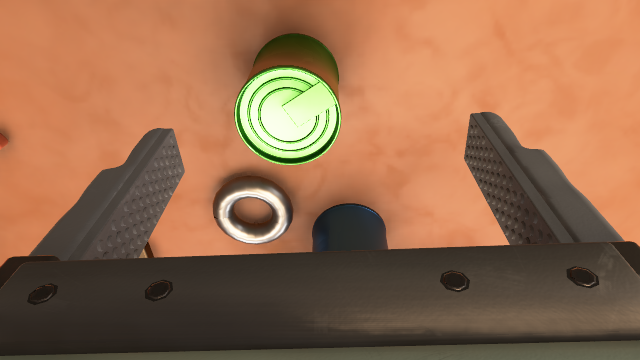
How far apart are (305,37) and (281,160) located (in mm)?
76

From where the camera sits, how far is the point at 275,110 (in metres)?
0.211

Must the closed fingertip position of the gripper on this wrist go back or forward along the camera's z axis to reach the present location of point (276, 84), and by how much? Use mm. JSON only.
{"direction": "forward", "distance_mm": 41}

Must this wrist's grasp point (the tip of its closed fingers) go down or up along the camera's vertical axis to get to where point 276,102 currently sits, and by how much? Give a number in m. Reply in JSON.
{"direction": "up", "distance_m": 0.024}

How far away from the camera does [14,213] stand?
32.5cm

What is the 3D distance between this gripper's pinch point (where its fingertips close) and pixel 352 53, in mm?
111

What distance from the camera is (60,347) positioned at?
0.212ft

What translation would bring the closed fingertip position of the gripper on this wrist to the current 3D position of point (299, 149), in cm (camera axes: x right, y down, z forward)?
(-1.1, -0.2, 6.0)

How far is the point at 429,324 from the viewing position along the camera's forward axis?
63 mm

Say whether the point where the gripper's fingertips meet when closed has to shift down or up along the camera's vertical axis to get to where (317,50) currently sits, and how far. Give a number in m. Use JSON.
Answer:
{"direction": "up", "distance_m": 0.058}

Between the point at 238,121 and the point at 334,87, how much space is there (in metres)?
0.052

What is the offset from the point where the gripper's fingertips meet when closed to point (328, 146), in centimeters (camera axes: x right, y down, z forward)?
(0.4, -0.3, 5.5)

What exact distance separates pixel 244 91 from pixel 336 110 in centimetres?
4.6

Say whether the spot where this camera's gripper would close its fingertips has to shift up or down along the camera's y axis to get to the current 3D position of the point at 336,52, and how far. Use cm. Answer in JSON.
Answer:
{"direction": "up", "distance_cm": 6.2}

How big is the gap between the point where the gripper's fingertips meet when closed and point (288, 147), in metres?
0.062

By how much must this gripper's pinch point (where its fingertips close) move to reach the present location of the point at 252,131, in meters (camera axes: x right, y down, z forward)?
(-0.035, -0.011, 0.055)

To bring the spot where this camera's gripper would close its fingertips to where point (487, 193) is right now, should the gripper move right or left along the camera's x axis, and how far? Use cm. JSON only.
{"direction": "right", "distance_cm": 5.5}

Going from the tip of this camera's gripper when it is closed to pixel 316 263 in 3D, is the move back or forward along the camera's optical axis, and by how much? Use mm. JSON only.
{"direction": "back", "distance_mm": 87}

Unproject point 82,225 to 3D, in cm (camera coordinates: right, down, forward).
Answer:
(-6.2, 1.2, 11.0)

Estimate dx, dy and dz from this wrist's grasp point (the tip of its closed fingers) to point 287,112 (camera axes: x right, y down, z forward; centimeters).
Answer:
(-1.7, -1.9, 4.6)
